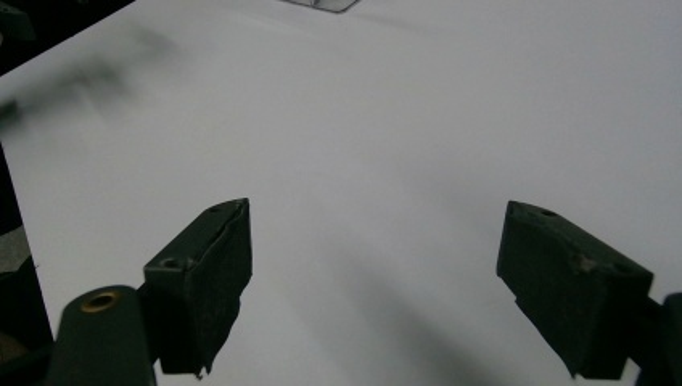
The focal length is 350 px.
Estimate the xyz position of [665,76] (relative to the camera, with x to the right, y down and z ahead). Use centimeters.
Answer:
(17.5, -6.3, 18.7)

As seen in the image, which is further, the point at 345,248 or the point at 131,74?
the point at 131,74

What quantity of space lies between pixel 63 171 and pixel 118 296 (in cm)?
31.5

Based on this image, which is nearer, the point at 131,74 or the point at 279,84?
the point at 279,84

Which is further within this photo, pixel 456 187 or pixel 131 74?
pixel 131 74

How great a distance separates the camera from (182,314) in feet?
0.214

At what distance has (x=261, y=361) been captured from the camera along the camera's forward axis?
6.23 inches

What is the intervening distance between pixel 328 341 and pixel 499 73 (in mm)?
192

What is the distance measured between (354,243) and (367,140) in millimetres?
73

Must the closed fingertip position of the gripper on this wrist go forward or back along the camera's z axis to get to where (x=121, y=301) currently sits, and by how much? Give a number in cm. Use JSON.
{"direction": "back", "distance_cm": 5.0}

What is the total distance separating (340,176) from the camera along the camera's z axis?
210 mm

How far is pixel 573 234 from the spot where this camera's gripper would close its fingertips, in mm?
56

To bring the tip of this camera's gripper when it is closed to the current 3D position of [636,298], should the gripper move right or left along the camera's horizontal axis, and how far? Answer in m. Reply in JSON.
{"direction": "right", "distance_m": 0.044}

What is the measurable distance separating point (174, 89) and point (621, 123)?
348 millimetres

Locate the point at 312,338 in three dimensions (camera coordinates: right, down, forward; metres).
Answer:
(-0.013, 0.066, 0.157)

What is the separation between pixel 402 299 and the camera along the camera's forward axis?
0.512 feet

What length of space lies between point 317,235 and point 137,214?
140 mm

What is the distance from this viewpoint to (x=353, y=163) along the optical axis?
0.699 feet

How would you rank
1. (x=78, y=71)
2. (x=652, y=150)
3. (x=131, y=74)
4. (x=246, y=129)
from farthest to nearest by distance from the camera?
1. (x=78, y=71)
2. (x=131, y=74)
3. (x=246, y=129)
4. (x=652, y=150)

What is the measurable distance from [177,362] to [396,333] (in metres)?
0.102

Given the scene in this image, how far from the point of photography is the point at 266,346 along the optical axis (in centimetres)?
16.2

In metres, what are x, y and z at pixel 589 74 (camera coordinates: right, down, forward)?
(0.145, -0.069, 0.202)

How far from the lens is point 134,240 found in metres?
0.228

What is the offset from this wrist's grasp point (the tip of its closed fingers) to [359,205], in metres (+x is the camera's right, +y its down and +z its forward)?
(0.002, 0.000, 0.081)

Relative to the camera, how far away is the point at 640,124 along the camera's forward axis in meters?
0.174

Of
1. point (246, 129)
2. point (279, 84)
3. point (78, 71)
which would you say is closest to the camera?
point (246, 129)

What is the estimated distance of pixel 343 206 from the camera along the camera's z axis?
196 mm
